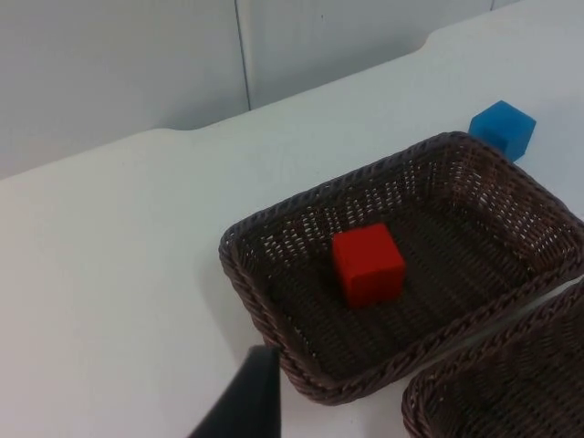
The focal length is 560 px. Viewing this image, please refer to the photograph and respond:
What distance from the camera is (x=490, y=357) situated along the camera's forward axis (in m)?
0.429

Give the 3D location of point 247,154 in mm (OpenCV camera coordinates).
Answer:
(-57, -89, 665)

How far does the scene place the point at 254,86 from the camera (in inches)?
28.97

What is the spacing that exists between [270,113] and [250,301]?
33.3 cm

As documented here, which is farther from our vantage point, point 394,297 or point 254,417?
point 394,297

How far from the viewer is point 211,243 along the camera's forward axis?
58.1cm

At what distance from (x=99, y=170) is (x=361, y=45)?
39.0 cm

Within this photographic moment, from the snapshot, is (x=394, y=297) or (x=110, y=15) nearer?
(x=394, y=297)

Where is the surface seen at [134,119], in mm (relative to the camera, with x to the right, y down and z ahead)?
(-195, -134, 684)

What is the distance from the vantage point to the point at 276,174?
0.642 meters

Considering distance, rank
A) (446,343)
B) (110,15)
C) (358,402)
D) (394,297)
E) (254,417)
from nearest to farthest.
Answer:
(254,417), (446,343), (358,402), (394,297), (110,15)

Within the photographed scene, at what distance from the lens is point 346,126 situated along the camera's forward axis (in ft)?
2.273

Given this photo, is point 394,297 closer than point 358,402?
No

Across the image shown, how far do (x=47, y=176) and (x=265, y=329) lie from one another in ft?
1.207

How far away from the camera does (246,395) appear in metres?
0.111

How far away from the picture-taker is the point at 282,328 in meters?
0.441

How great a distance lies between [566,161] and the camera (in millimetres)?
642

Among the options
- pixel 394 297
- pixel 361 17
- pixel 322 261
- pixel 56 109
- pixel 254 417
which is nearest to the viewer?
pixel 254 417

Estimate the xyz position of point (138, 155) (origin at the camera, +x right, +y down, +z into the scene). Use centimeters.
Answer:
(-18.8, -8.8, 67.1)

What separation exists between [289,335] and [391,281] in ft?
0.345

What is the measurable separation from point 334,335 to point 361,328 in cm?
2.5

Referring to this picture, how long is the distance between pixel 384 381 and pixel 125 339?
243mm

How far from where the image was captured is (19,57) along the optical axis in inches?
22.40
